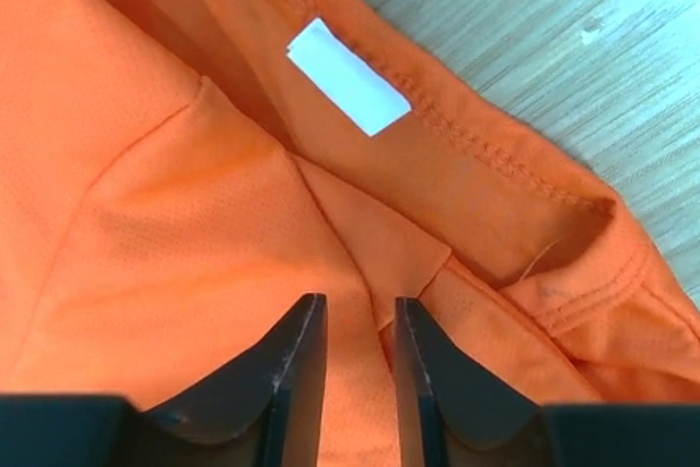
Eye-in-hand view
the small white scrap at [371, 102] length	28 millimetres
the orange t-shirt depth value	160 millimetres
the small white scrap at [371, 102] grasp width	11 millimetres
